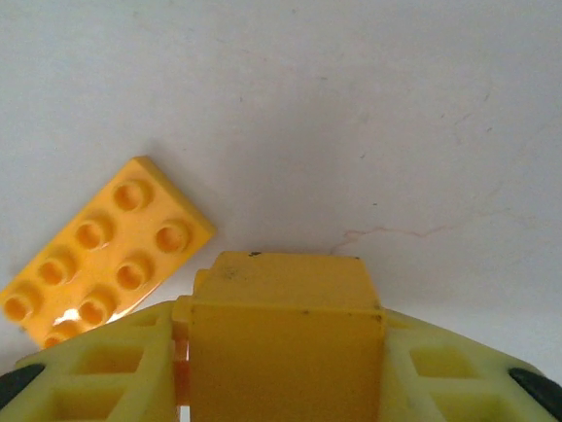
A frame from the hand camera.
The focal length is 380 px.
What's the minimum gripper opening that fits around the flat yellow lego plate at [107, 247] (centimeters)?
3.1

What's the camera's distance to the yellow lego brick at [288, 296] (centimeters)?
8.0

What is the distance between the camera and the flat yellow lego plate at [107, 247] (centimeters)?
11.1

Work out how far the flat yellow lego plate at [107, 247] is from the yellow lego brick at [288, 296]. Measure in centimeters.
6.0

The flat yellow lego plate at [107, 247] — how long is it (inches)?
2.5

